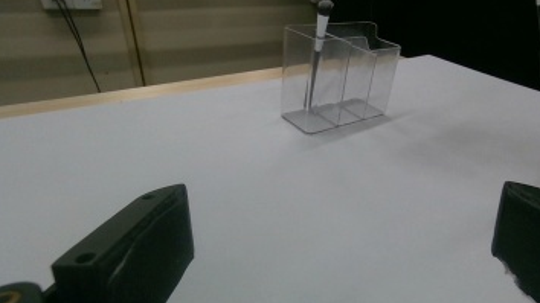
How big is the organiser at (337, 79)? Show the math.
True size ≈ 13.0 cm
Edge pixels: (282, 77), (392, 77)
Size in the image = 392 − 282 = 110 px
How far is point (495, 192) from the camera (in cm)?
30.4
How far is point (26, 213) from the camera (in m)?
0.23
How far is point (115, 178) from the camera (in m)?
0.27
